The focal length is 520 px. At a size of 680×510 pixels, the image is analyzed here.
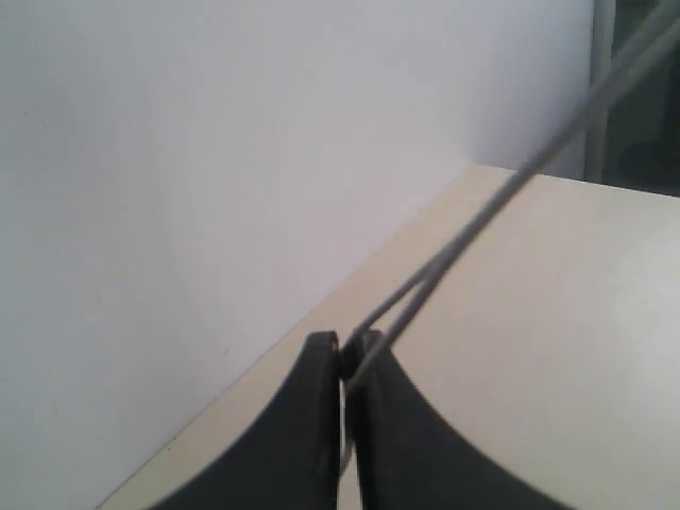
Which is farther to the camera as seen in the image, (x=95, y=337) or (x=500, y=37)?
(x=500, y=37)

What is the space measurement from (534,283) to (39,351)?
1.709ft

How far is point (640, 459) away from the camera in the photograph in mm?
437

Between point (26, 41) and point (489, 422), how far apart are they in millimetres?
483

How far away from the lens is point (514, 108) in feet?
3.06

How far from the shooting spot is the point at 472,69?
2.583 feet

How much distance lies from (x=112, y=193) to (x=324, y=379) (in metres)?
0.38

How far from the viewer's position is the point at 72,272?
42.1 centimetres

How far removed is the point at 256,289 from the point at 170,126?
20.9 cm

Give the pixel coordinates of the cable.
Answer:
[509,186]

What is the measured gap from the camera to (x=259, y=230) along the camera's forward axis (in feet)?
1.82

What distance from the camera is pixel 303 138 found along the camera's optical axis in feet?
1.85

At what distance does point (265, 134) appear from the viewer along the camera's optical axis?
0.52 metres

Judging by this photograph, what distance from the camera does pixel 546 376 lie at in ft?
1.71

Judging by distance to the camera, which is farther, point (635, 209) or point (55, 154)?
point (635, 209)

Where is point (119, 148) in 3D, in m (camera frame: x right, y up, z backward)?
(-0.173, 0.066, -0.418)

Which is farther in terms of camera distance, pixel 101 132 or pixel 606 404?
pixel 606 404

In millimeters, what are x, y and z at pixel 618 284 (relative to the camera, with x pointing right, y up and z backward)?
(322, -60, -605)
